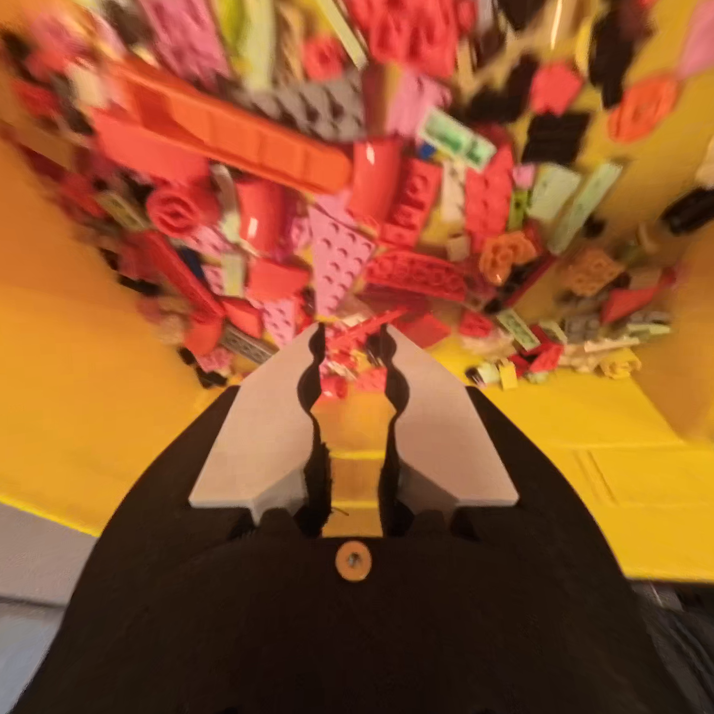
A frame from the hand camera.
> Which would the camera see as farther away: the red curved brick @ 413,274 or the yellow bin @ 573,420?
The yellow bin is more distant.
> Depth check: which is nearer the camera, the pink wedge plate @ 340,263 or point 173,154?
The nearer one is point 173,154.
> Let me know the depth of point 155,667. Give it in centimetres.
The depth is 4.0cm.
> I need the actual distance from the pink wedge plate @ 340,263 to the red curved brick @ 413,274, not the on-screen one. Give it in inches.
Approximately 1.3in.
